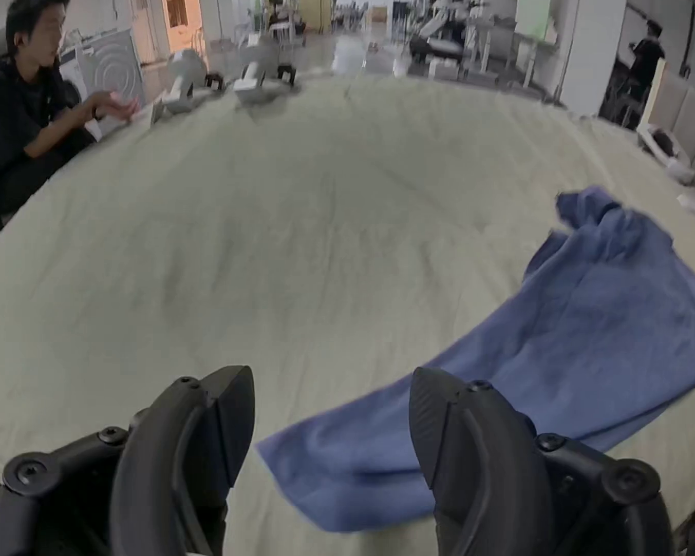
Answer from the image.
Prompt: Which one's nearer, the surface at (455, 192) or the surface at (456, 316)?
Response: surface at (456, 316)

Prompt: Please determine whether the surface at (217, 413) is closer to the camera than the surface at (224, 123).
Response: Yes.

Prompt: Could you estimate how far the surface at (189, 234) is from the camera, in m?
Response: 0.327

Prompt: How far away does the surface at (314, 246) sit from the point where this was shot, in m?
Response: 0.319

